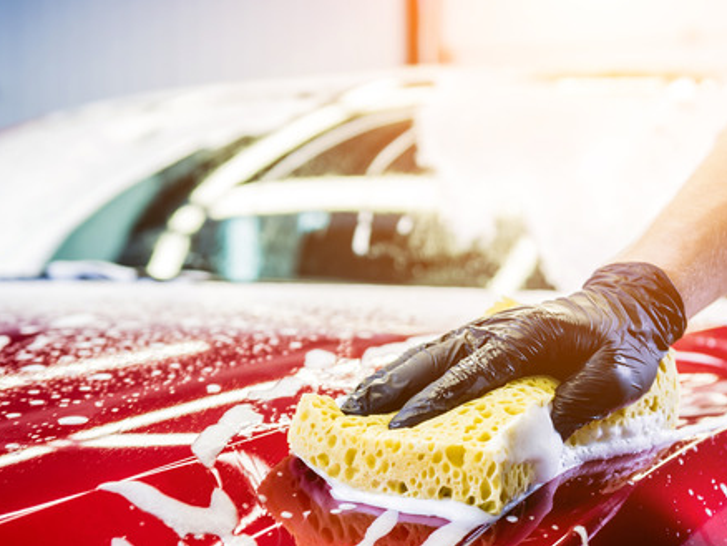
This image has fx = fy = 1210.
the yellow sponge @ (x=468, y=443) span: 185 mm
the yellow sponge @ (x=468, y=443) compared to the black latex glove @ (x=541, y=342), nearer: The yellow sponge
